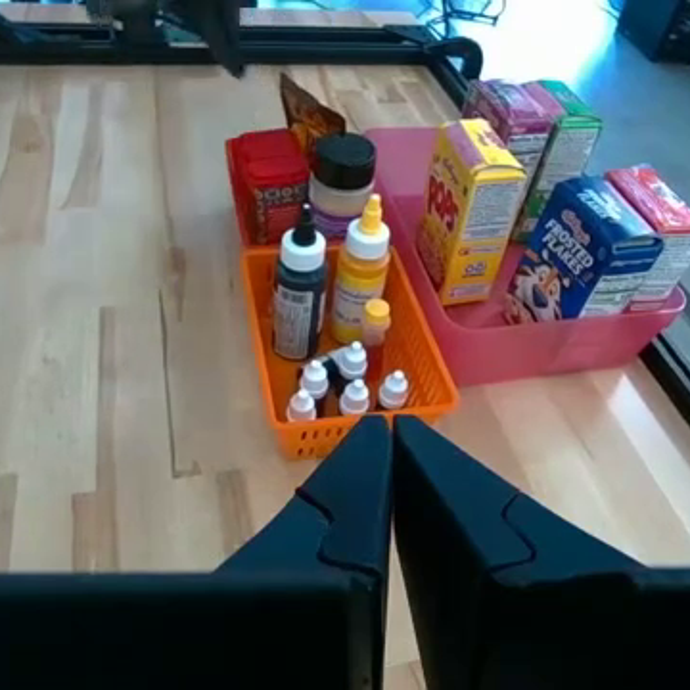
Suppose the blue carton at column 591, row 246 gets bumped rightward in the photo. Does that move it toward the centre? No
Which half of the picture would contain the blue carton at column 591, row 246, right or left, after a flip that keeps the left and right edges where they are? Right
